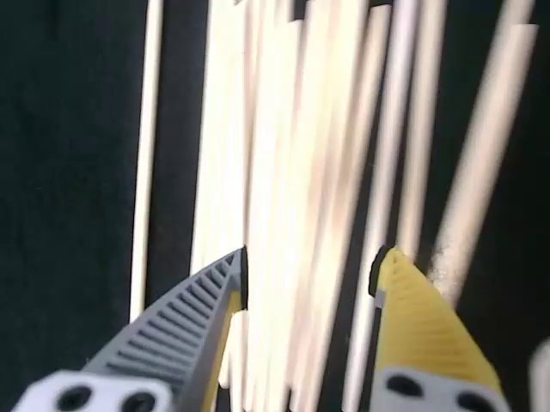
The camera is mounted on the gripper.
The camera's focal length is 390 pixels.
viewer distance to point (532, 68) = 16.1 centimeters
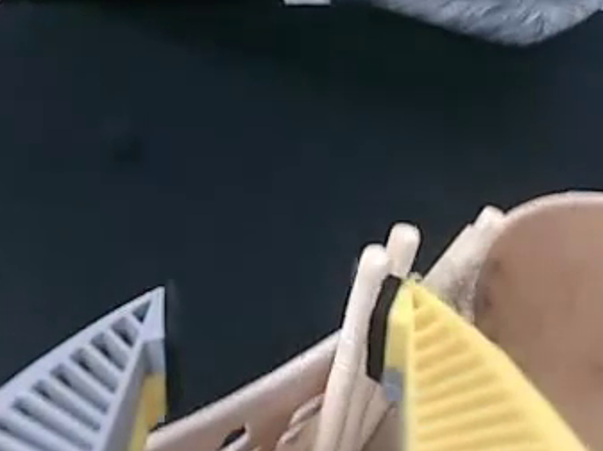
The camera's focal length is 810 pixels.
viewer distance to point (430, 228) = 39.6 centimeters
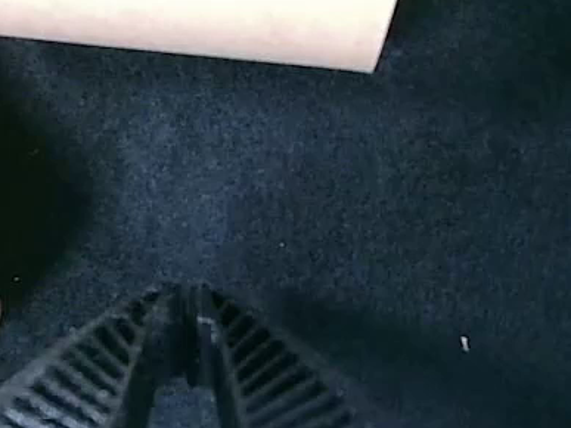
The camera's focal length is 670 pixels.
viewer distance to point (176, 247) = 17.4 centimeters
